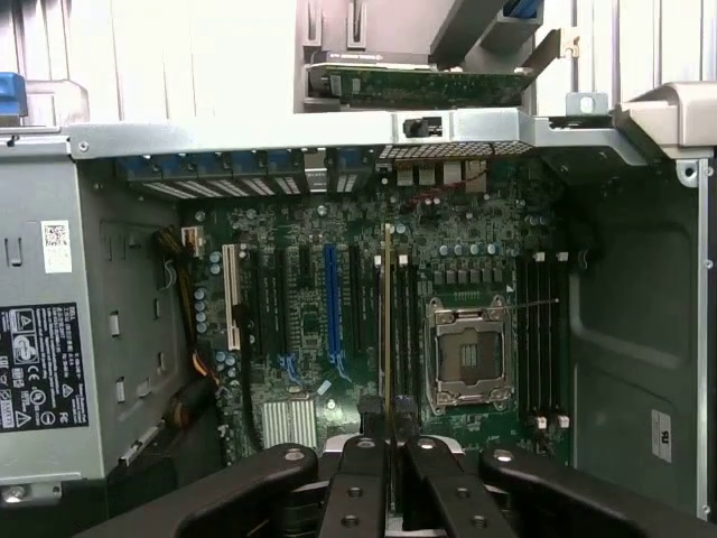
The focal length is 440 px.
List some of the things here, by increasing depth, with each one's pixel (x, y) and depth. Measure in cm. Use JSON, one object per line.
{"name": "black memory slot", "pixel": [280, 266], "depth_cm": 36.5}
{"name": "black memory slot", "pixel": [258, 316], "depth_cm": 36.7}
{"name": "blue expansion slot", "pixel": [332, 284], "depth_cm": 36.9}
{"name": "black memory slot", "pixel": [357, 337], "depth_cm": 37.5}
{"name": "black memory slot", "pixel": [401, 317], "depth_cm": 37.6}
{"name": "black memory slot", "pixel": [415, 324], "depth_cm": 37.7}
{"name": "green motherboard", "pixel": [446, 297], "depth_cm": 37.9}
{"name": "black memory slot", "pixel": [542, 269], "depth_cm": 37.9}
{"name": "silver CPU socket", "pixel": [471, 348], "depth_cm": 38.0}
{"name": "black memory slot", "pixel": [558, 272], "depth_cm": 38.2}
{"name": "black memory slot", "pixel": [521, 314], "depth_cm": 38.3}
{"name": "black memory slot", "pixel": [533, 348], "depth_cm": 38.4}

